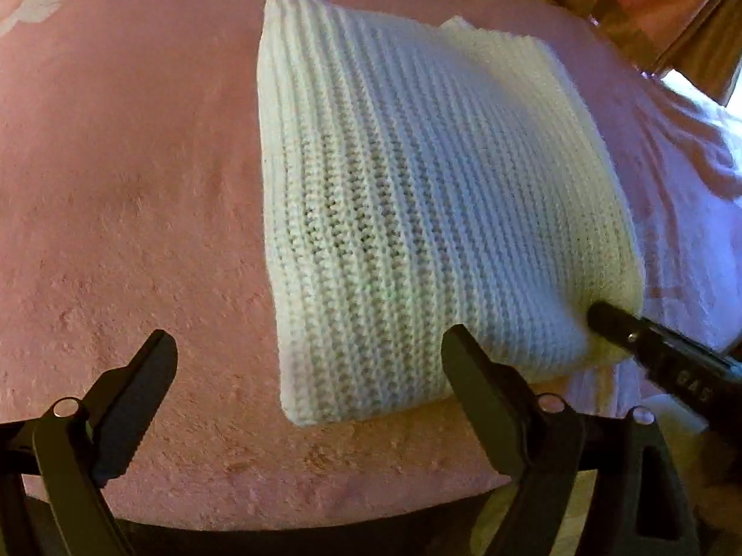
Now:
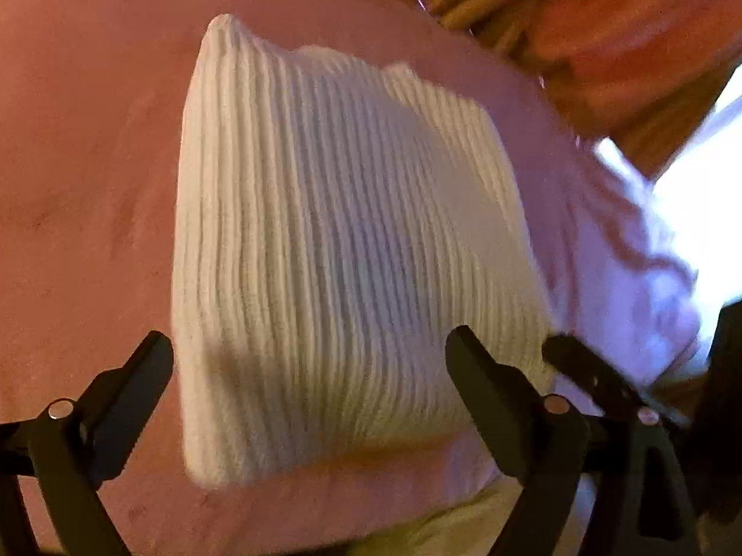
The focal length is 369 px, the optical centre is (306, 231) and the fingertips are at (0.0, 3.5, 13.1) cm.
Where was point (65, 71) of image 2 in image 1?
[136, 77]
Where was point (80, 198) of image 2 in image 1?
[169, 177]
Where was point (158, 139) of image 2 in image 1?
[235, 116]
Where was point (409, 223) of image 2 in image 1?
[492, 157]
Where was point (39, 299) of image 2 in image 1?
[134, 268]
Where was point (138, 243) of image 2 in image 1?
[229, 206]
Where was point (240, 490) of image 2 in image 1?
[347, 442]
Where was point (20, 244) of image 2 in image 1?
[114, 223]
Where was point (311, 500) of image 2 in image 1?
[428, 449]
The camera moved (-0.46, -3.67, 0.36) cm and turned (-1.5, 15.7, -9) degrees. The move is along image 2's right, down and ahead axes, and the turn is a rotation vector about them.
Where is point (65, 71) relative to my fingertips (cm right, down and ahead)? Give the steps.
In image 1: (136, 77)
Lens distortion: too large to triangulate
Depth by eye: about 19.2 cm
Right of the camera: about -16.2 cm
Down from the camera: about -10.8 cm
Offset = (right, down, depth) - fingertips = (-16.2, -10.8, 19.2) - (0.0, 3.5, 13.1) = (-16.2, -14.3, 6.1) cm
Between the fingers? no
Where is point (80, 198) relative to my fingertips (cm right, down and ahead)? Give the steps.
In image 1: (169, 177)
Lens distortion: significant, but it mostly cancels in the depth
Corrected for the turn = (169, 177) rotated by (1.5, -15.7, 9) degrees = (50, 125)
Disparity in y = 125 - 198 = -73 px
Pixels from centre = 125 - 231 = -106 px
Depth = (focal length * move down - pixels from centre * move ahead) / disparity = (369 * (-3.67) - (-106) * 0.36) / (-73) = (-1354.23 - (-38.16)) / (-73) = -1316.07 / (-73) = 18.0 cm
Right of the camera: about -12.8 cm
Down from the camera: about -1.9 cm
Offset = (right, down, depth) - fingertips = (-12.8, -1.9, 18.0) - (0.0, 3.5, 13.1) = (-12.8, -5.4, 4.9) cm
Between the fingers? no
